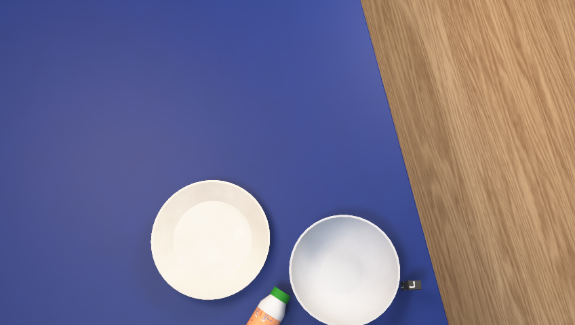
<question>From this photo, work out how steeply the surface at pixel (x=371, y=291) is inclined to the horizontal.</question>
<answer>41°</answer>
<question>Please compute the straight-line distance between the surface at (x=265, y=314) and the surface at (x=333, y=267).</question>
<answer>5 inches</answer>
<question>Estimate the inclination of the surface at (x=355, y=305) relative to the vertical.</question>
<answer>48°</answer>
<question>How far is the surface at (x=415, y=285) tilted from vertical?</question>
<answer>89°</answer>
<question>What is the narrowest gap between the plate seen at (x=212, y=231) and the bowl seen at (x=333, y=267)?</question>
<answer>2 inches</answer>
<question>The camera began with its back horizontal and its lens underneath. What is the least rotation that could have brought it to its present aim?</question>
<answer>14°</answer>
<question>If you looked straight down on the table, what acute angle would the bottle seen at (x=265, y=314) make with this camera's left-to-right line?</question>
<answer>58°</answer>
